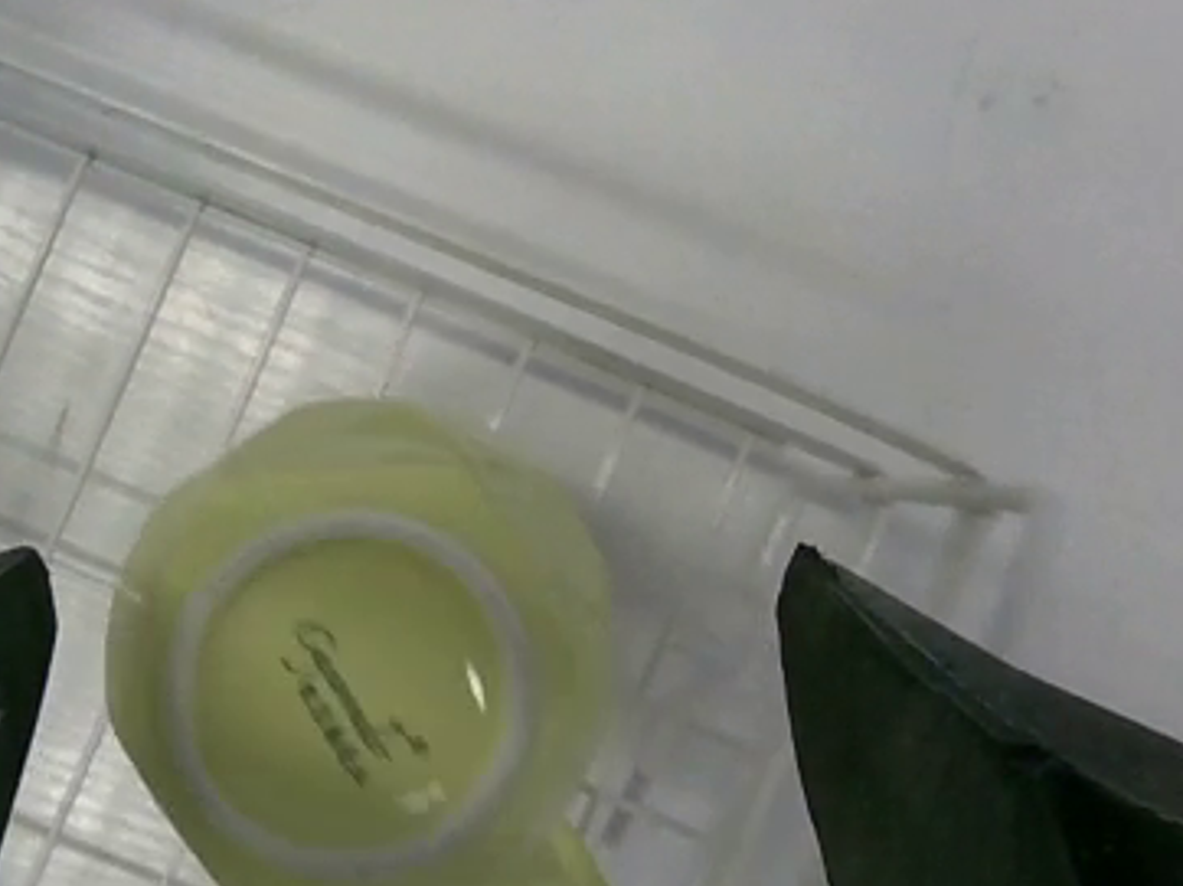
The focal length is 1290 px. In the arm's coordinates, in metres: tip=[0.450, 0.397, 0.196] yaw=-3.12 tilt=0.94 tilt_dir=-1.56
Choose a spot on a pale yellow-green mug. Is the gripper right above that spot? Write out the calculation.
Pale yellow-green mug: pixel (357, 629)
Where the gripper would land: (412, 580)
Offset right in the picture ≈ -0.007 m
Offset up in the picture ≈ -0.006 m
Picture right, in the arm's axes = (cos(yaw), sin(yaw)) = (cos(-3.12), sin(-3.12)) = (-1.000, -0.022)
Picture up, in the arm's axes = (-sin(yaw), cos(yaw)) = (0.022, -1.000)
Move = offset right × picture right + offset up × picture up = -0.007 × (-1.000, -0.022) + (-0.006) × (0.022, -1.000) = (0.007, 0.006) m
New position = tip + move = (0.450, 0.397) + (0.007, 0.006) = (0.457, 0.403) m
Length of the move = √(0.007² + 0.006²) = 0.009 m
Lined up (within 0.02 m)? 0.009 < 0.02, so yes
